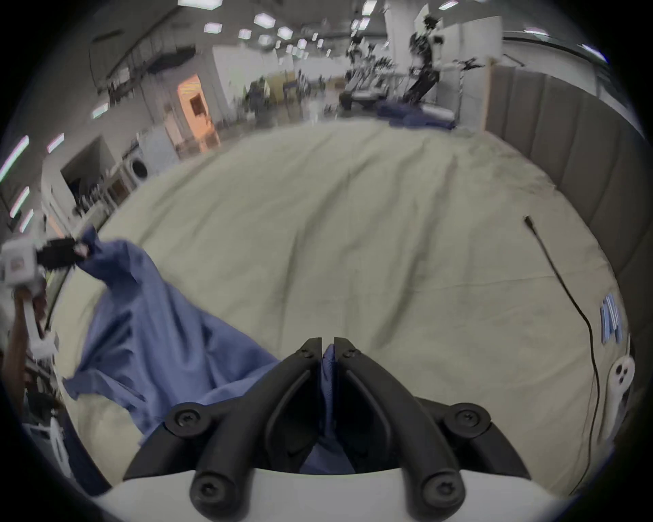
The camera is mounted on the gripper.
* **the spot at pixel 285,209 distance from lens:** 27.6 cm
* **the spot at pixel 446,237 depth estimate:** 20.1 cm
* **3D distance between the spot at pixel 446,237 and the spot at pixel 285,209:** 22.2 cm
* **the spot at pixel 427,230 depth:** 21.1 cm
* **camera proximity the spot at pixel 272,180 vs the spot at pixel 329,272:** the spot at pixel 329,272
